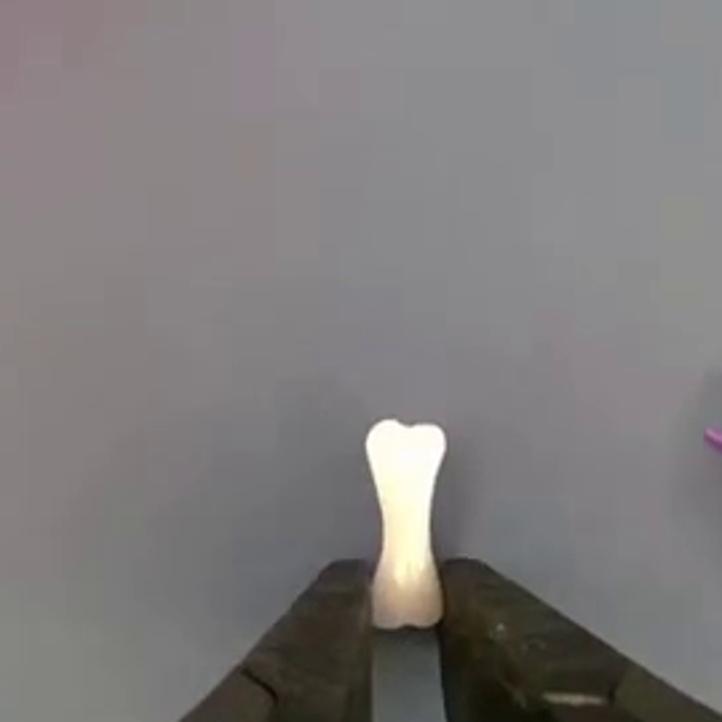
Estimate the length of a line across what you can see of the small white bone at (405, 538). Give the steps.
Physical size ≈ 2.6 cm
Endpoints: (405, 423), (405, 627)
Size in pixels = 627 - 423 = 204 px
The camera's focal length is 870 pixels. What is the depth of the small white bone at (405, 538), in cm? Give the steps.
Distance = focal length · physical size / size in pixels = 870 · 2.6 / 204 = 11.1 cm
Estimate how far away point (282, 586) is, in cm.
11.1
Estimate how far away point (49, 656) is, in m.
0.112
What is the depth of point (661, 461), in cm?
10.8
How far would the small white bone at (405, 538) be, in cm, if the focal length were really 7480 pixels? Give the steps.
Distance = focal length · physical size / size in pixels = 7480 · 2.6 / 204 = 95.3 cm
